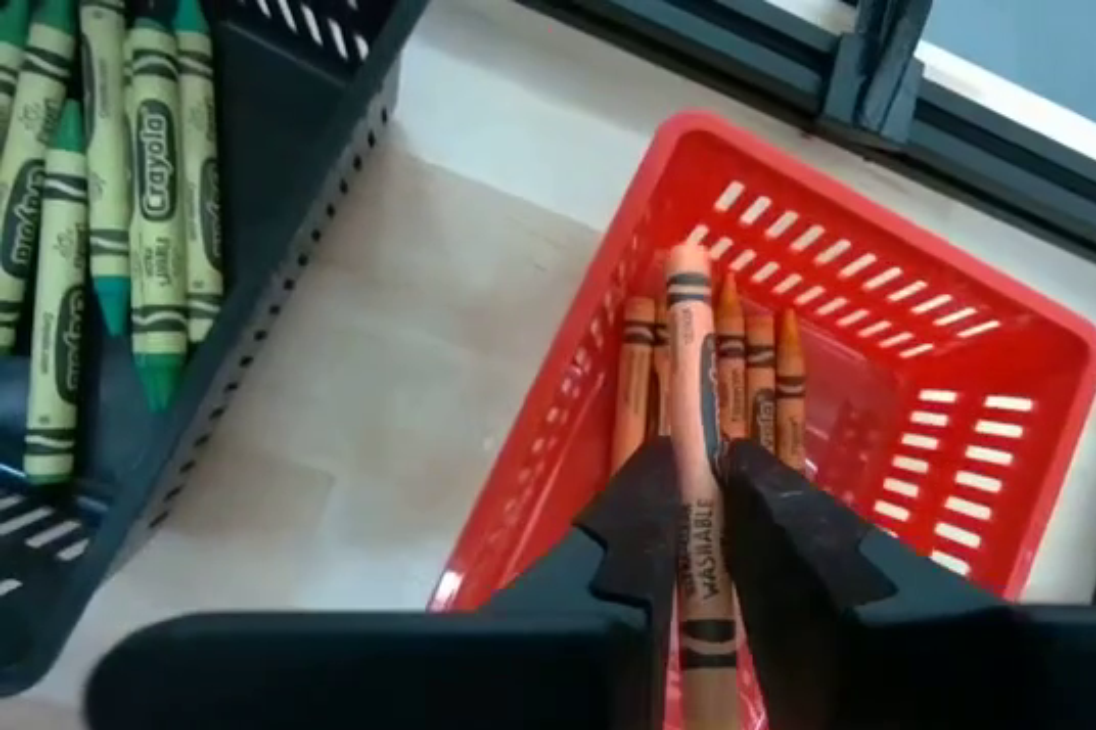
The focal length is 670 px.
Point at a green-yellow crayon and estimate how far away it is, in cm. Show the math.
Position in the image: (62, 262)
Endpoints: (46, 482), (73, 101)
Apparent size = √((73 − 46)² + (482 − 101)²) = 382 px
Real size ≈ 9.2 cm
Depth = focal length × real size / apparent size = 670 × 9.2 / 382 = 16.1 cm
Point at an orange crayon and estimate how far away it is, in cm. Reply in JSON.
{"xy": [706, 600], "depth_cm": 9.1}
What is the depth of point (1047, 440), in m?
0.15
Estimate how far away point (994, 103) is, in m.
0.21
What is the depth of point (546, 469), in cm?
18.0
